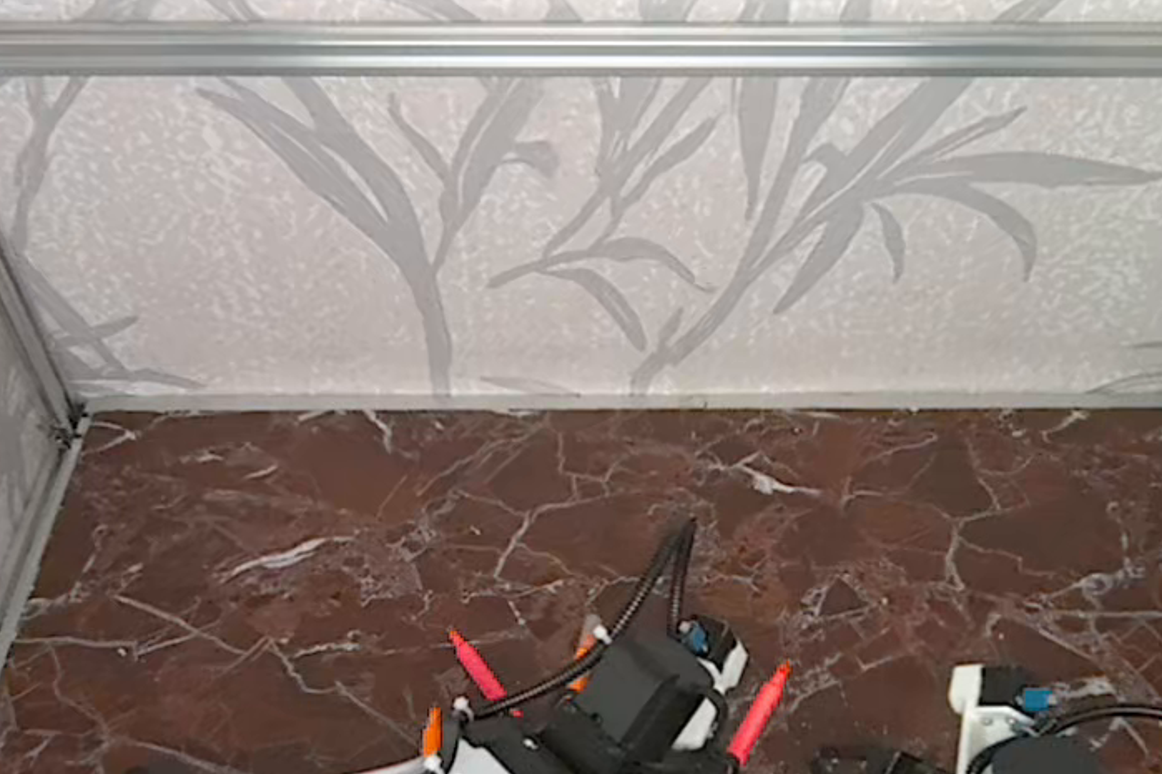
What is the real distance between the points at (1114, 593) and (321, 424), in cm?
76.9
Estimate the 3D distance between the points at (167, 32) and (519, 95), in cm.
28.2
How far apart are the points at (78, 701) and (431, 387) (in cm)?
46.2
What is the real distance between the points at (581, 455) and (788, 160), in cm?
33.7
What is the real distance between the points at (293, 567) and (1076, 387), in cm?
82.0
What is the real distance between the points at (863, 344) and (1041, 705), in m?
0.552
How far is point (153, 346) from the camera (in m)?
1.220
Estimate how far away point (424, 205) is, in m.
1.107
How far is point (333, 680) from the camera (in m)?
1.033
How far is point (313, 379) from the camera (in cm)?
126.6
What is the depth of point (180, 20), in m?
0.966
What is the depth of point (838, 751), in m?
0.816
